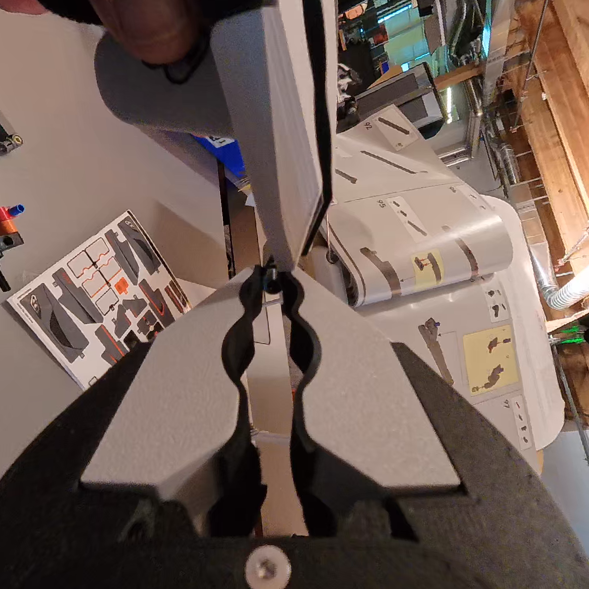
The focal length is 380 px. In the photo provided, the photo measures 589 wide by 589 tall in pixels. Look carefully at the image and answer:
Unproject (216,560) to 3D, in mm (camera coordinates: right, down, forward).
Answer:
(-10, 35, 49)

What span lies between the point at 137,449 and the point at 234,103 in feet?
0.250

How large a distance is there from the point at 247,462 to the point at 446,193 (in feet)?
1.213

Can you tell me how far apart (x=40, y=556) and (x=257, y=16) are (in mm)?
99

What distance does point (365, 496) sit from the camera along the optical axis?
6.4 cm

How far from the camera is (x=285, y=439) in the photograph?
40.5cm

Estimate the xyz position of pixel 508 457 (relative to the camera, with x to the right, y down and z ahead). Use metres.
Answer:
(0.038, 0.029, 0.070)

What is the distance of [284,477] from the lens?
0.549 meters

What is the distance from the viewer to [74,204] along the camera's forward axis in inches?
12.03

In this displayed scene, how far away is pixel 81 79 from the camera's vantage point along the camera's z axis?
1.133ft

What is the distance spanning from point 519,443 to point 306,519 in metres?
0.292

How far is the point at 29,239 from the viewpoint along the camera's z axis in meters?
0.260

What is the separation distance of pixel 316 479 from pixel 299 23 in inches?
3.93

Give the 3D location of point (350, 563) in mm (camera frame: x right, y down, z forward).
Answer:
(7, 35, 50)

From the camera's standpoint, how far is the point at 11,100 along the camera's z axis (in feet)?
0.894

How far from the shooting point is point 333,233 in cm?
33.5

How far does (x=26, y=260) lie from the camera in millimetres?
254
